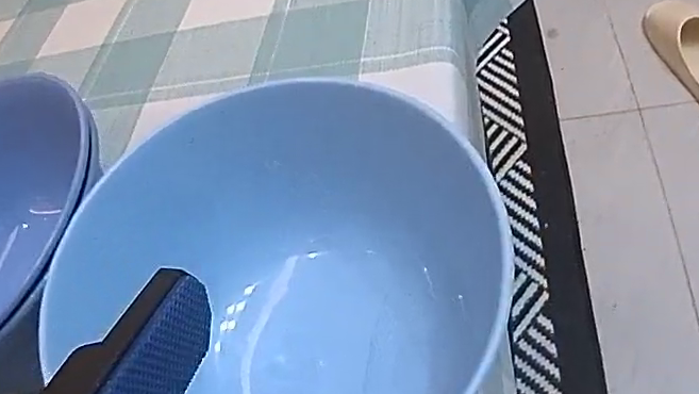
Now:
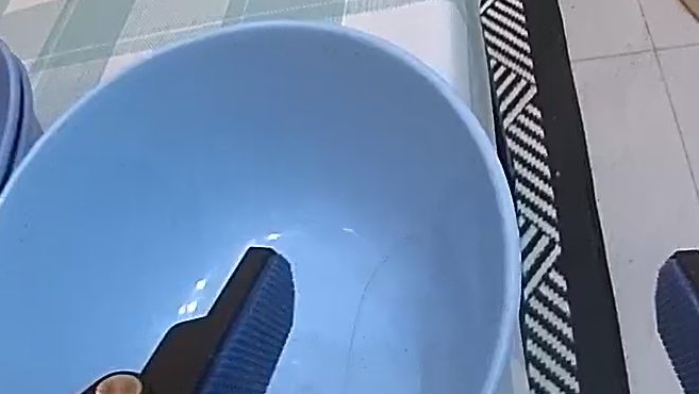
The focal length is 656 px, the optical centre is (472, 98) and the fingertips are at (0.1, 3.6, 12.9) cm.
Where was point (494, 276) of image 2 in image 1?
[492, 297]
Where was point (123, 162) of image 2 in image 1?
[182, 190]
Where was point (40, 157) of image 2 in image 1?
[106, 188]
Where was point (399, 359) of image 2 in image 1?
[412, 359]
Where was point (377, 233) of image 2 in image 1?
[395, 252]
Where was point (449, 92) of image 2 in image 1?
[462, 138]
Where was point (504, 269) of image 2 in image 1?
[501, 293]
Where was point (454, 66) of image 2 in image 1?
[458, 121]
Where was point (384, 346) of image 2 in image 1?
[400, 344]
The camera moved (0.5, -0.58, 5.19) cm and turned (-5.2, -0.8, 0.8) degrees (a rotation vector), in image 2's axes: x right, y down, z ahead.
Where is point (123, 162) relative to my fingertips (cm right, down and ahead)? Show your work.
In image 1: (182, 190)
Lens distortion: too large to triangulate
Depth by eye ≈ 20.8 cm
Right of the camera ≈ -12.3 cm
Down from the camera ≈ 2.3 cm
From the fingertips = (right, down, depth) − fingertips = (-12.3, 2.3, 20.8) − (0.1, 3.6, 12.9) = (-12.4, -1.3, 7.9) cm
Between the fingers? no
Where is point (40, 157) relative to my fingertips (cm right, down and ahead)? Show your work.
In image 1: (106, 188)
Lens distortion: too large to triangulate
Depth by eye ≈ 18.6 cm
Right of the camera ≈ -14.6 cm
Down from the camera ≈ 2.0 cm
From the fingertips = (right, down, depth) − fingertips = (-14.6, 2.0, 18.6) − (0.1, 3.6, 12.9) = (-14.7, -1.6, 5.7) cm
Between the fingers? no
